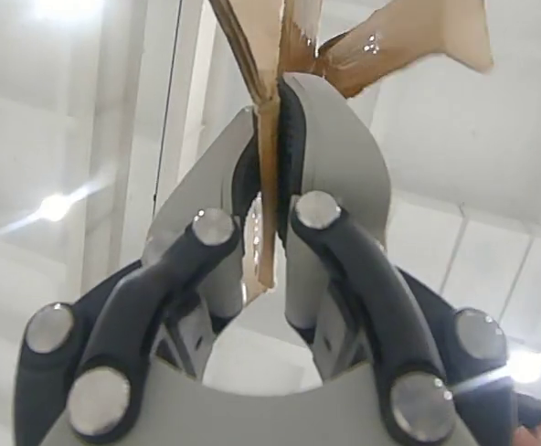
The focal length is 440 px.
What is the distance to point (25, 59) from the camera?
4.024 meters

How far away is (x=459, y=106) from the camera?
334.6 centimetres

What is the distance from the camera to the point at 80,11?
378.4 cm

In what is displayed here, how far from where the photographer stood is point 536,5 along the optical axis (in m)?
2.865

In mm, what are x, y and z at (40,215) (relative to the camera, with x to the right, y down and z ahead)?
(-2552, -61, 4953)

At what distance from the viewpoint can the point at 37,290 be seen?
5.536m

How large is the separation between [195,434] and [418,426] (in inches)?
1.10

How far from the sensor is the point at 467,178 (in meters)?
3.618

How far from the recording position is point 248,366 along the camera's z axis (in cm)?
551.6

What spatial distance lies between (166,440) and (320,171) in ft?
0.196

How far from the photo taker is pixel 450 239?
3855 millimetres

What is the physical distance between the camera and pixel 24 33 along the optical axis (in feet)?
12.718

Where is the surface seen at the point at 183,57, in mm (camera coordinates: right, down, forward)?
(-743, -1480, 3744)

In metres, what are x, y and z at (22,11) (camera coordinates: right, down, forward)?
(-2.385, -1.985, 3.757)
